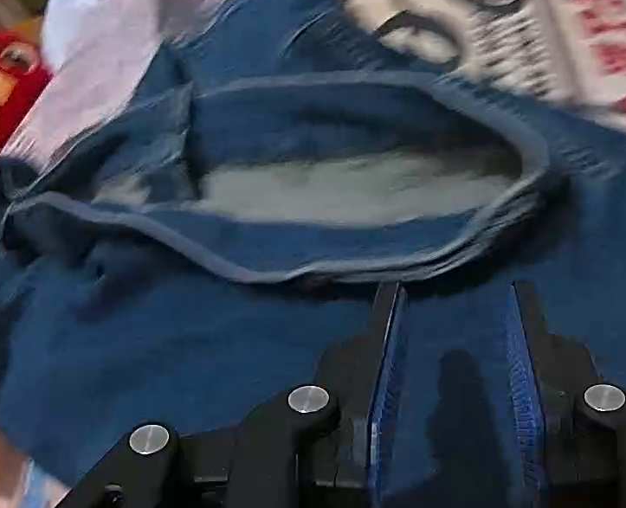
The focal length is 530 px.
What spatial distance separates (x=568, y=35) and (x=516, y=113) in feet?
0.240

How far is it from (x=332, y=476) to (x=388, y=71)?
201 millimetres

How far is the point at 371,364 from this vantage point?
94mm

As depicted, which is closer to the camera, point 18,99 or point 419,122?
point 419,122

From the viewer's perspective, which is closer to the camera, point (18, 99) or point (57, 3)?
point (18, 99)

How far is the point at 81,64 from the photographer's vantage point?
0.544 m

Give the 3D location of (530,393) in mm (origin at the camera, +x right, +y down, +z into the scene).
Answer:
(34, 24, 81)

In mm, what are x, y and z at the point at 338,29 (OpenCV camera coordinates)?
(9, -108, 242)

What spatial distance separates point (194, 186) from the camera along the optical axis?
0.890ft

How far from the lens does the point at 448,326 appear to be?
18.3 cm

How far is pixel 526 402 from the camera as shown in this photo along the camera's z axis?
0.081 m

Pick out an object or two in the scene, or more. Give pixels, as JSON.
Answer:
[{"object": "jeans", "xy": [277, 264]}]

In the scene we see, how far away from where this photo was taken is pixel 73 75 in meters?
0.541

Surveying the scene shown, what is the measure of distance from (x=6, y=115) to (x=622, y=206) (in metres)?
0.695

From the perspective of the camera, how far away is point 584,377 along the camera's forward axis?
0.082 m

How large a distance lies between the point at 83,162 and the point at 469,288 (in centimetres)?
24.5

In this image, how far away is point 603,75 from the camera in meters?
0.223
